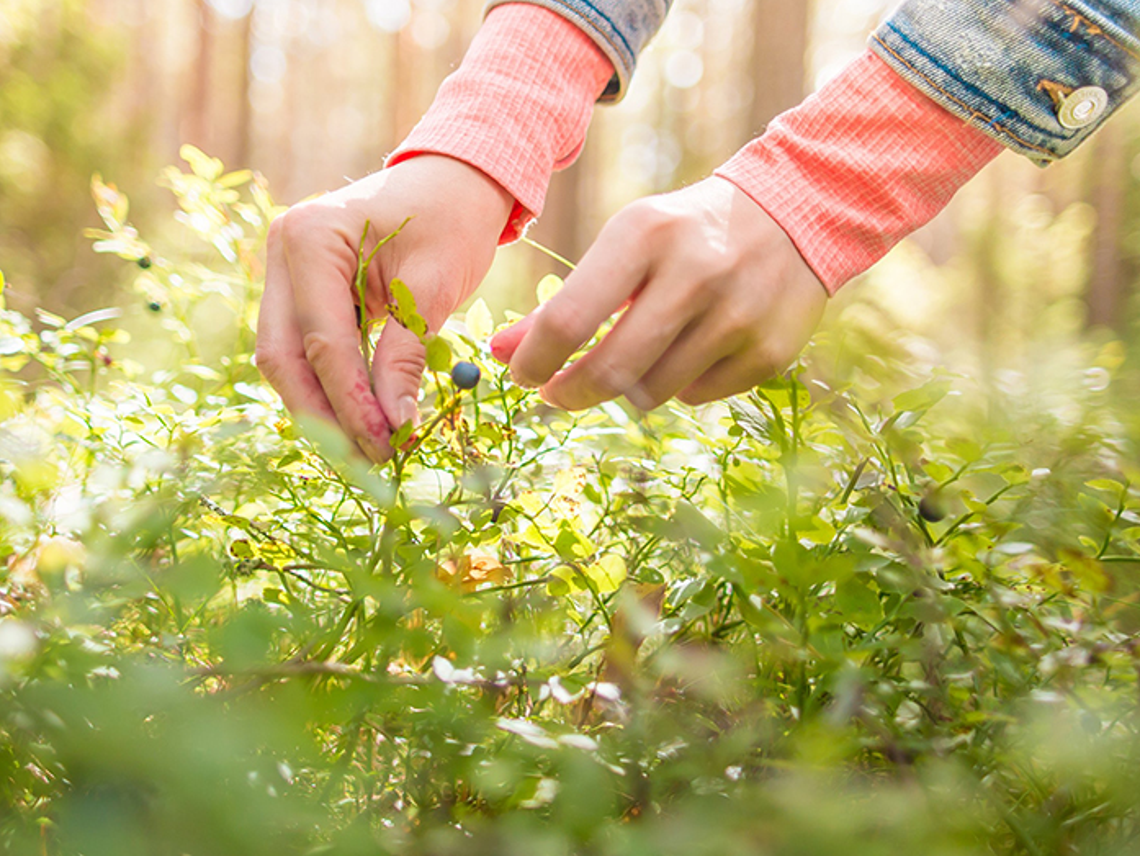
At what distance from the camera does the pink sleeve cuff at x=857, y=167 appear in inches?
16.3 inches
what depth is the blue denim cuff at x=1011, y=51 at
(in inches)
16.1 inches
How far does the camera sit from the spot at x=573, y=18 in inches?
19.5 inches
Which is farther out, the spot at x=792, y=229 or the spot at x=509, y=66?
the spot at x=509, y=66
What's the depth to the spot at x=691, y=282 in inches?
15.2 inches
